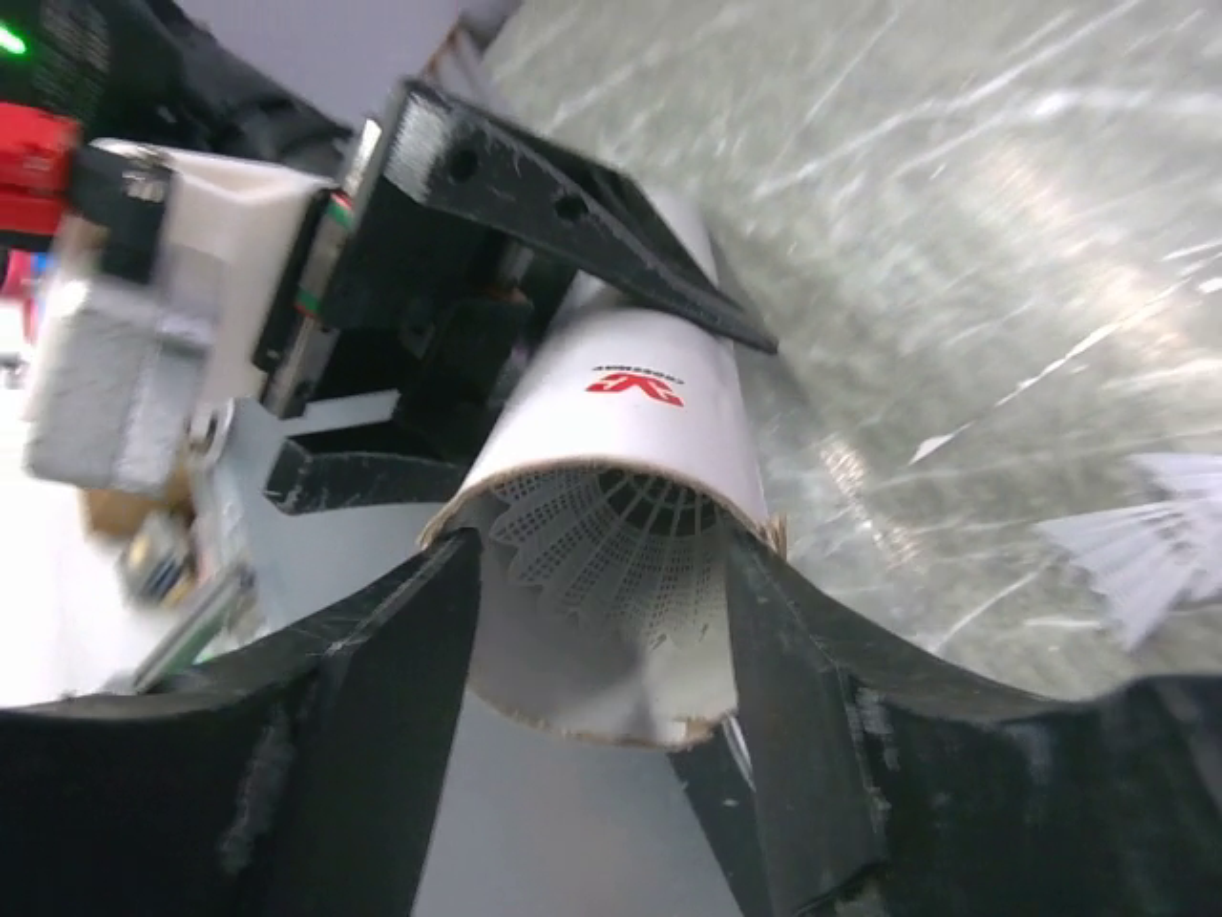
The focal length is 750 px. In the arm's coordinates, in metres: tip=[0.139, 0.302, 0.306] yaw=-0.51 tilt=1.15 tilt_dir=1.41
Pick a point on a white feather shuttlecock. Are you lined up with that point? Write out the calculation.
White feather shuttlecock: at (617, 549)
Going straight down, the gripper lands at: (704, 553)
Gap right in the image ≈ -0.022 m
Gap up in the image ≈ 0.001 m
Image right, in the arm's axes = (cos(yaw), sin(yaw)) = (cos(-0.51), sin(-0.51)) = (0.873, -0.488)
Image up, in the arm's axes = (-sin(yaw), cos(yaw)) = (0.488, 0.873)
Move = gap right × image right + gap up × image up = -0.022 × (0.873, -0.488) + 0.001 × (0.488, 0.873) = (-0.019, 0.012) m
New position = tip + move = (0.139, 0.302) + (-0.019, 0.012) = (0.120, 0.314) m
Distance to move = √((-0.019)² + 0.012²) = 0.022 m
Lined up (within 0.02 m)? 0.022 ≥ 0.02, so no
